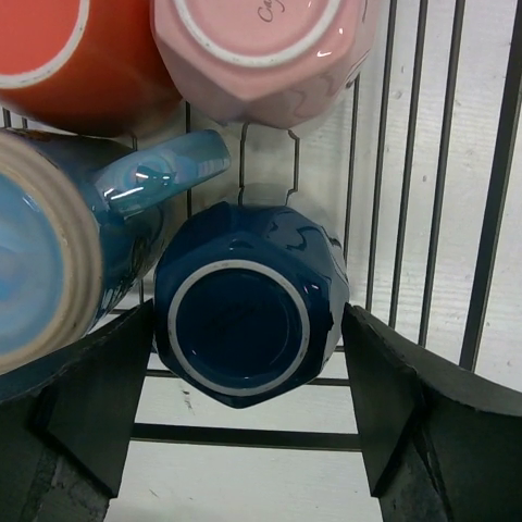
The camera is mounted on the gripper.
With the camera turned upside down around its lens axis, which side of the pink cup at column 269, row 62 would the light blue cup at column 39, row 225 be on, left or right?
Right
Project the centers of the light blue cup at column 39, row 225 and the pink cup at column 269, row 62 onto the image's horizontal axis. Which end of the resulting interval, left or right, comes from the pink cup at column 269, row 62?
Right
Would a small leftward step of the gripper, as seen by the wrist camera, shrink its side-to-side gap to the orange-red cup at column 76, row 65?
Yes
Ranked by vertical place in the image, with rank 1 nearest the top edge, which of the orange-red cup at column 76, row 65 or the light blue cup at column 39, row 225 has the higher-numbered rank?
The light blue cup
